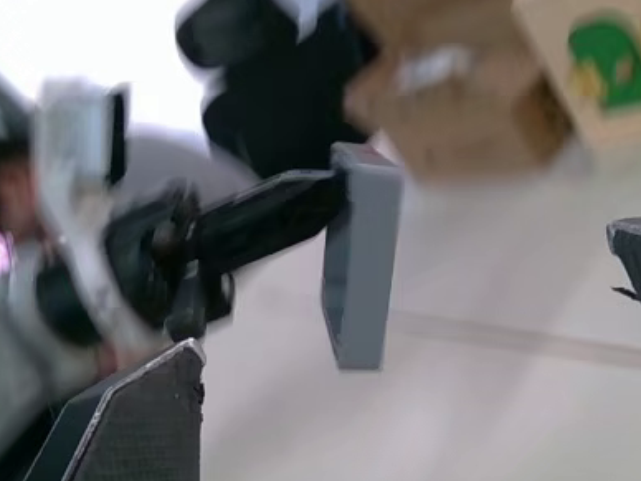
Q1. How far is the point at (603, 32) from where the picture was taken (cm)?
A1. It's about 42.4 cm away.

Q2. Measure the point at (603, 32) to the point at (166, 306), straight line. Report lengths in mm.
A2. Estimated: 338 mm.

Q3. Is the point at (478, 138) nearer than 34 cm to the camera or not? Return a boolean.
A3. false

